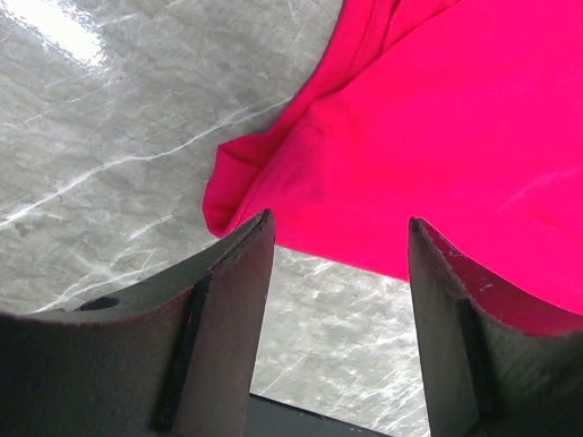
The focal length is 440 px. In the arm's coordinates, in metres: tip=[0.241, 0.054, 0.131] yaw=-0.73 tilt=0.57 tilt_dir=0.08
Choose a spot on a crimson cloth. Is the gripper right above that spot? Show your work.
Crimson cloth: at (479, 101)
Going straight down, the gripper lands at: (260, 110)
Error right in the picture ≈ 0.146 m
Error up in the picture ≈ -0.010 m, ignoring height (the point only appears above the landing spot because of the viewpoint)
Picture right, in the arm's axes = (cos(yaw), sin(yaw)) = (cos(-0.73), sin(-0.73)) = (0.745, -0.667)
Picture up, in the arm's axes = (-sin(yaw), cos(yaw)) = (0.667, 0.745)
Move = error right × picture right + error up × picture up = 0.146 × (0.745, -0.667) + (-0.010) × (0.667, 0.745) = (0.102, -0.105) m
New position = tip + move = (0.241, 0.054) + (0.102, -0.105) = (0.343, -0.051) m
Distance to move = √(0.102² + (-0.105)²) = 0.146 m
Lined up (within 0.02 m)? 0.146 ≥ 0.02, so no
